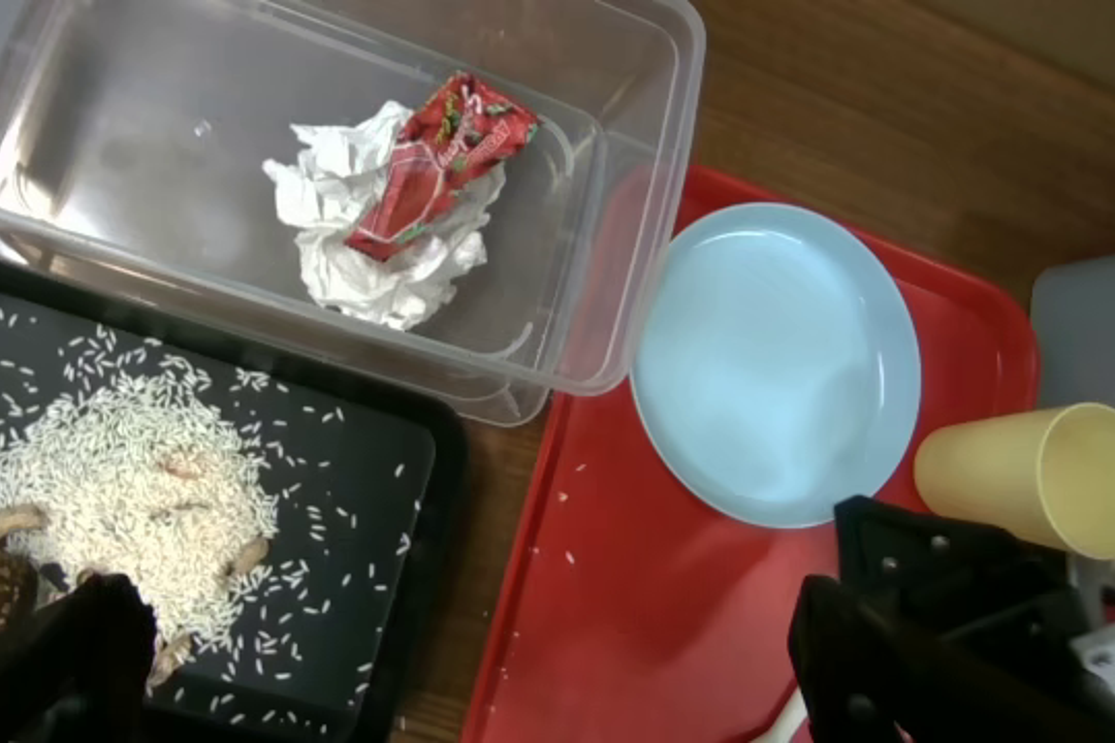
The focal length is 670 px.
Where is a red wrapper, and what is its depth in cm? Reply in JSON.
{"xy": [473, 126], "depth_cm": 35.4}
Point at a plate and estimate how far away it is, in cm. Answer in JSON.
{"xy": [775, 372], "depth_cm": 39.4}
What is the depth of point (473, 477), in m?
0.356
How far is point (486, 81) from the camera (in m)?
0.375
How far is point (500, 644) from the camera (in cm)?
34.4
